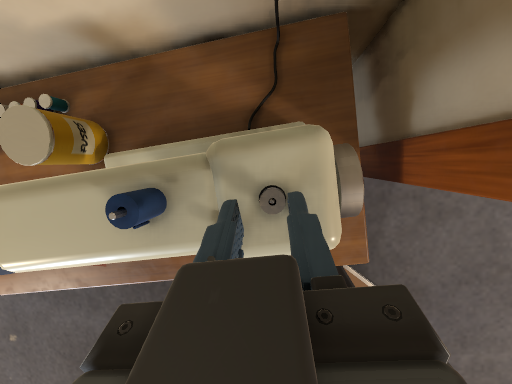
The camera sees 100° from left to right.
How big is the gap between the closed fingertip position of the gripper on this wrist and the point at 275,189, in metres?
0.02

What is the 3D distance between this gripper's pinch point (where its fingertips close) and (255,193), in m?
0.04

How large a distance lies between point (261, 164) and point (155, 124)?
400 millimetres

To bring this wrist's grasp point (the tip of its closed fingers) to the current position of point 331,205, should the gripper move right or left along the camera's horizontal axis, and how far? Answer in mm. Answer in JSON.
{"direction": "right", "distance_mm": 59}

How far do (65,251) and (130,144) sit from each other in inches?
13.48

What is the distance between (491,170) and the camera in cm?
28.1

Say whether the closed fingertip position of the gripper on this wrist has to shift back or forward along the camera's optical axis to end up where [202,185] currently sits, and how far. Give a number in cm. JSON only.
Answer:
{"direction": "forward", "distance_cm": 3.5}

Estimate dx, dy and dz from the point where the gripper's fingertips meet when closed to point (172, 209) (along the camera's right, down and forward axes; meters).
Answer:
(-0.083, 0.002, 0.041)

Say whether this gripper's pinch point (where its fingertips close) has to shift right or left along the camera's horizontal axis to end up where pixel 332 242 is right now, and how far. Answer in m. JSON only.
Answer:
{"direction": "right", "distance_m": 0.061}

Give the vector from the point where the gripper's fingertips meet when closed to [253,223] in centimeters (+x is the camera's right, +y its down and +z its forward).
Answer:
(-0.9, 1.3, 3.5)

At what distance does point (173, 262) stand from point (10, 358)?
220.9cm

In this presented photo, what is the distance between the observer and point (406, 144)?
45.6 cm

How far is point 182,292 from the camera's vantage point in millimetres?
49

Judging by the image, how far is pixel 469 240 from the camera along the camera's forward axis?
3.808ft

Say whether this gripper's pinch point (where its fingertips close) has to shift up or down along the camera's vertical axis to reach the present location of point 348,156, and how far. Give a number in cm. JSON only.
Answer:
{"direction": "up", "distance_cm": 4.8}

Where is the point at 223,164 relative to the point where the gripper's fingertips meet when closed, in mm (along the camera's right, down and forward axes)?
(-35, -38, 31)

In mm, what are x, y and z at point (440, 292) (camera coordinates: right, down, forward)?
(1035, 564, 1214)

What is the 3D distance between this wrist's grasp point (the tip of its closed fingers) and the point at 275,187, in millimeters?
34

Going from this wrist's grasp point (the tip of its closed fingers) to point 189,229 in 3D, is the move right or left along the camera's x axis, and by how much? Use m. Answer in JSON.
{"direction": "left", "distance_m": 0.068}

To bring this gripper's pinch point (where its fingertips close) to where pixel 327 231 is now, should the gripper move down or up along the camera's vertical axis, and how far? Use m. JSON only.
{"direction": "down", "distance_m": 0.020}
